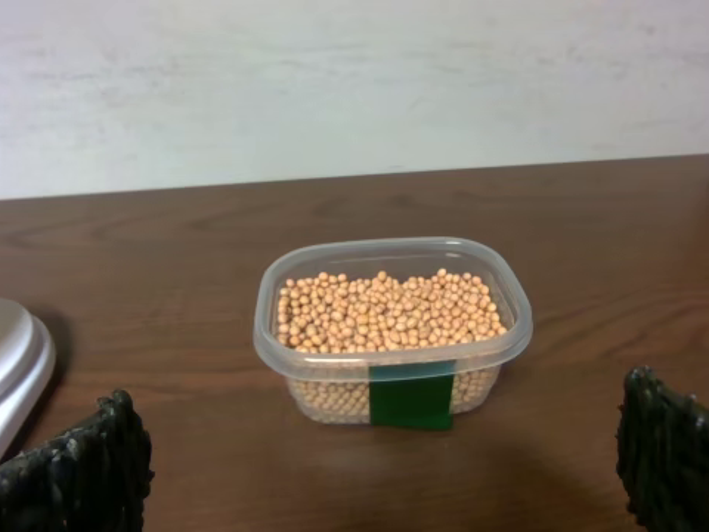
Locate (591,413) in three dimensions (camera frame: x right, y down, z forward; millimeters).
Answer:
(149, 93, 296)

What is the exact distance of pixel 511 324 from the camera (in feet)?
0.898

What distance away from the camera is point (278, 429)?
29.9 centimetres

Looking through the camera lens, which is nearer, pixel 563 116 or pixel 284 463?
pixel 284 463

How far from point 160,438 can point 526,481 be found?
0.217 m

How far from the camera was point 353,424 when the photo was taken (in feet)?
0.978

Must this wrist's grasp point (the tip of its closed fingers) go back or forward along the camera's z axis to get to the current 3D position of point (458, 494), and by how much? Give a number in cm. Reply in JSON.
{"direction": "forward", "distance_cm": 16.2}

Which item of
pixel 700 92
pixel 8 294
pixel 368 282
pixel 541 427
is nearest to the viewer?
pixel 541 427

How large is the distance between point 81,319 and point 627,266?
474mm

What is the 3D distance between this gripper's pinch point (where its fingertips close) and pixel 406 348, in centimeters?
18.5

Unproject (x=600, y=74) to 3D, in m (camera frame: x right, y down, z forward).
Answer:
(0.298, -0.231, 0.566)

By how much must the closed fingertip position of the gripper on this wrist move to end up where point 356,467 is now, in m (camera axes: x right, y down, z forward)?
(-0.001, 0.081, 0.179)

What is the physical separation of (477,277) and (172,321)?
24.3 centimetres

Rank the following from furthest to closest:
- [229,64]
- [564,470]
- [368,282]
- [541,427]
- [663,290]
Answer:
1. [229,64]
2. [663,290]
3. [368,282]
4. [541,427]
5. [564,470]

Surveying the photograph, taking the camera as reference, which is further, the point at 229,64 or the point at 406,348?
the point at 229,64

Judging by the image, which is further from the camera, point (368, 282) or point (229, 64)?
point (229, 64)

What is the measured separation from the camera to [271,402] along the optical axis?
316mm

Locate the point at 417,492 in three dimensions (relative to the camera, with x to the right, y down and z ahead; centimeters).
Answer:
(3.4, 12.3, 25.9)

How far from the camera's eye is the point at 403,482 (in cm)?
26.5

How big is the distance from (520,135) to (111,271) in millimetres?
493

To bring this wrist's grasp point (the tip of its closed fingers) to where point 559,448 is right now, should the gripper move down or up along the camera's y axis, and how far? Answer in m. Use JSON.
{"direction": "down", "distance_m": 0.073}

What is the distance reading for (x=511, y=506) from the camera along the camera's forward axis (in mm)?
250

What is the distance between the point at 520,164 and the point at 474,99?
11.2 centimetres

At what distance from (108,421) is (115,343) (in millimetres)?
316

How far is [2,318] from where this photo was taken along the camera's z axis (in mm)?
340

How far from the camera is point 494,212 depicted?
0.523 meters

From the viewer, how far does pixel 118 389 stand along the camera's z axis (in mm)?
332
